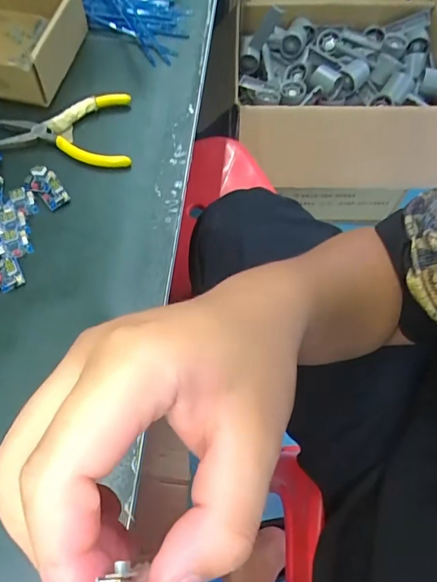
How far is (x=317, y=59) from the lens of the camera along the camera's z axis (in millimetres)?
1118

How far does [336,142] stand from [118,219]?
752mm

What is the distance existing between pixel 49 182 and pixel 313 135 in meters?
0.730

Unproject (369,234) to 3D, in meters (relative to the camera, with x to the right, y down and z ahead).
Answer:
(0.122, -0.046, 0.361)

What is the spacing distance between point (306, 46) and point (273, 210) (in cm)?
82.3

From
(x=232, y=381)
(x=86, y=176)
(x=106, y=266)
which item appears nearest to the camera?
(x=232, y=381)

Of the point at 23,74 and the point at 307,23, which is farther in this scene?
the point at 307,23

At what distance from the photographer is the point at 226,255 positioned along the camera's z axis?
0.496 meters

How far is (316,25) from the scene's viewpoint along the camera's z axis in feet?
3.535

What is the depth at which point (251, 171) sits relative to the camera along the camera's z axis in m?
0.808

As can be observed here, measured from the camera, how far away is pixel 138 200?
43.2cm

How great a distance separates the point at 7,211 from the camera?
407 mm

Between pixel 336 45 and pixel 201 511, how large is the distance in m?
1.196

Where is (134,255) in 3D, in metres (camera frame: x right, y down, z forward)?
(-0.078, -0.033, 0.402)

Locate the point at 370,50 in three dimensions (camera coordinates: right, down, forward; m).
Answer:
(0.362, -0.575, 1.088)

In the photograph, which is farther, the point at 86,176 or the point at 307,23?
the point at 307,23

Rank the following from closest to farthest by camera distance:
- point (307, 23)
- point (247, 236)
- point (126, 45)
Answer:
point (247, 236), point (126, 45), point (307, 23)

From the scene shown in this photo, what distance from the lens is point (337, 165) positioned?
1077 millimetres

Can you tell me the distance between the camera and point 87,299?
0.377 metres

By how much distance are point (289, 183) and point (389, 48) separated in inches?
15.64

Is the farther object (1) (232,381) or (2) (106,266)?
(2) (106,266)

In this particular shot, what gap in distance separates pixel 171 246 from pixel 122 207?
0.067m

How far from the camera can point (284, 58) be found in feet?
3.607
